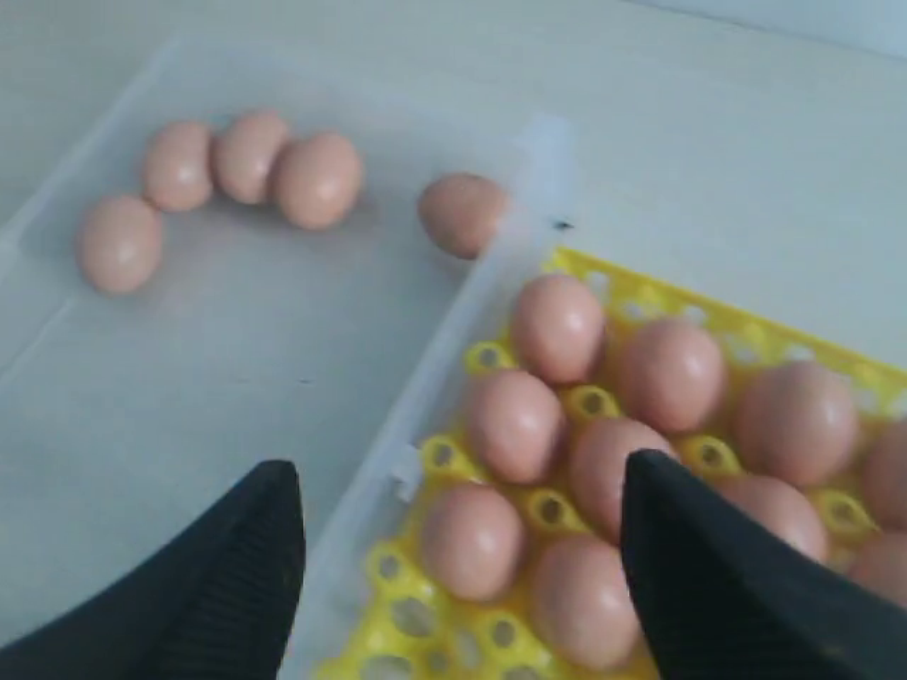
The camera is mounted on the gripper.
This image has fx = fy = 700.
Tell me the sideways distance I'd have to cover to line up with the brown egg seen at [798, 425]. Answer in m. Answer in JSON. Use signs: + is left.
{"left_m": -0.124}
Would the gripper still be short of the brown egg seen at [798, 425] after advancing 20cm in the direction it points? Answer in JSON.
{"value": false}
